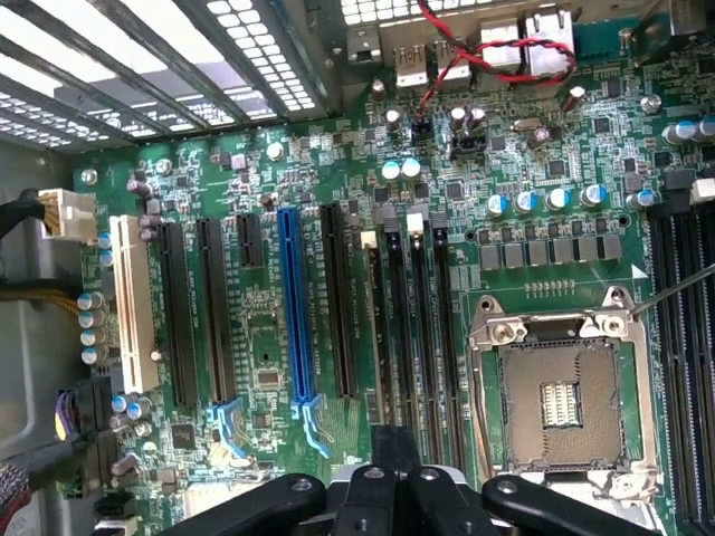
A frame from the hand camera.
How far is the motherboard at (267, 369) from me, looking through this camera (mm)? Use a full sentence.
Seen from the camera, the motherboard at (267, 369) lies at a depth of 216 mm.
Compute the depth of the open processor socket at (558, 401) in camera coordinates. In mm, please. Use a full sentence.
The distance from the camera to the open processor socket at (558, 401) comes out to 197 mm.
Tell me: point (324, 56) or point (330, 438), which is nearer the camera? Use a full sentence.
Measured from the camera, the closer of point (324, 56) and point (330, 438) is point (324, 56).
